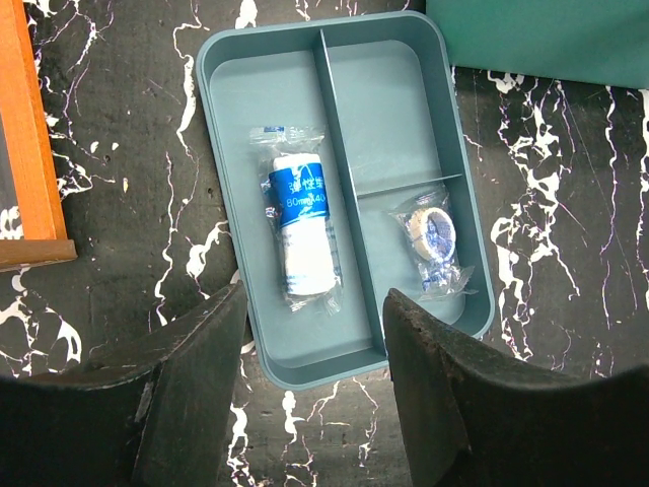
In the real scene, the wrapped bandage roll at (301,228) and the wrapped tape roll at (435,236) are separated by 9 cm, point to point.
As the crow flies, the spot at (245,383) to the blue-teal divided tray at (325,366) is 5 cm.
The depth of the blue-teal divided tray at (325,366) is 25 cm.
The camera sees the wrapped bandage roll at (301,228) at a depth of 23 cm.
